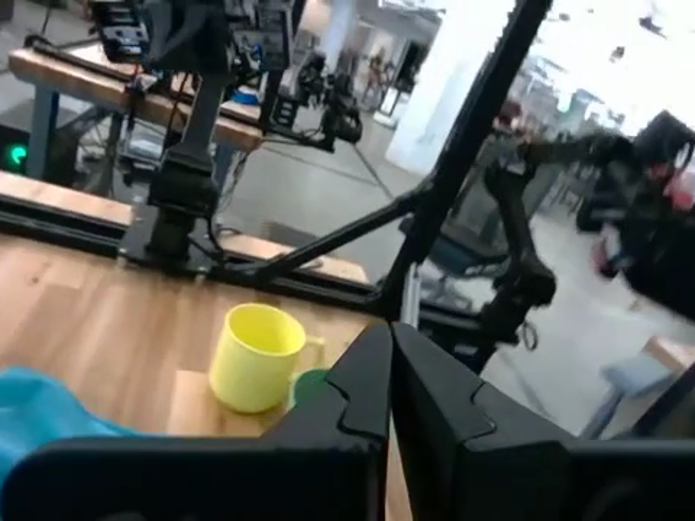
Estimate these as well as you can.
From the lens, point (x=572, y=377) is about 2.94 m away.
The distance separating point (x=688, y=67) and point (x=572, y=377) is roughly 3.14 m.
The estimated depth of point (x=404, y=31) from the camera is 4.65 m.
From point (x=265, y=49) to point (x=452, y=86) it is 4.47 m.
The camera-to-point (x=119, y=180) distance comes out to 2.37 m.
